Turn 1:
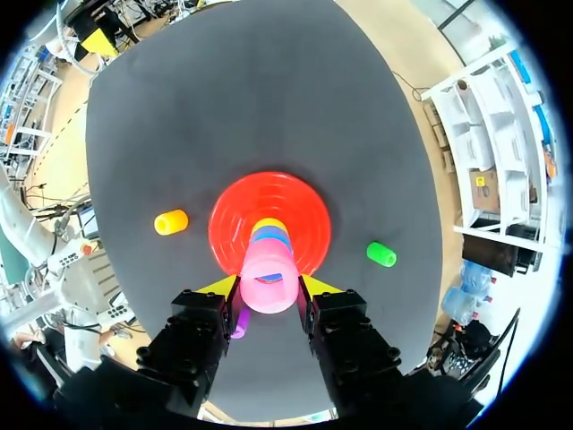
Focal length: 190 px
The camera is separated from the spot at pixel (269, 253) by 11.9 centimetres.
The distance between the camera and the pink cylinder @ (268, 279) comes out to 10.2 centimetres.
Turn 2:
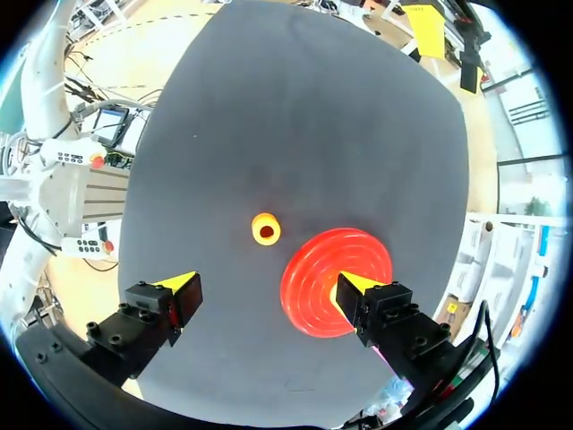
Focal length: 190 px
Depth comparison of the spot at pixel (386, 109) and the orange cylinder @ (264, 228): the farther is the spot at pixel (386, 109).
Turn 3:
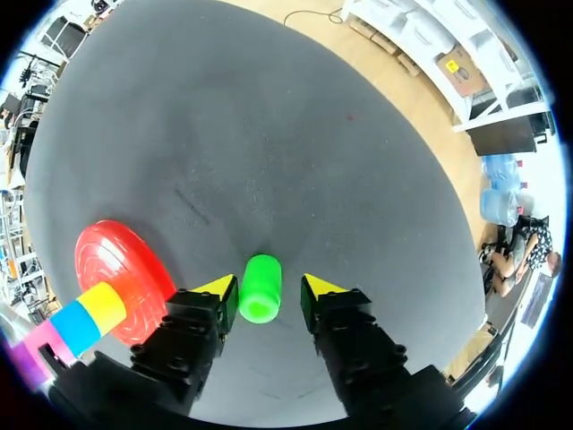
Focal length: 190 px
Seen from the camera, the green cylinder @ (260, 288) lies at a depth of 9.8 centimetres.
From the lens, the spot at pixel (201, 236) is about 14.2 centimetres away.
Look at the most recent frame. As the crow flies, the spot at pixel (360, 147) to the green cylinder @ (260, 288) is 12.2 centimetres.
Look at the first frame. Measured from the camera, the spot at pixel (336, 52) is 24.9 centimetres away.
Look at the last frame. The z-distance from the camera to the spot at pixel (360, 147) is 13.0 centimetres.
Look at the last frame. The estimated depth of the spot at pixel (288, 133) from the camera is 13.1 centimetres.
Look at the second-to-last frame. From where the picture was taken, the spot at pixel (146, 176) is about 22.2 centimetres away.
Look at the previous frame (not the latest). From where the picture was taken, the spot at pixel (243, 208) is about 23.3 centimetres away.
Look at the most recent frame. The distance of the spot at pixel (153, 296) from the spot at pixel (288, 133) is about 17.7 centimetres.
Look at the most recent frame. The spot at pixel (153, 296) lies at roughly 12.8 centimetres from the camera.
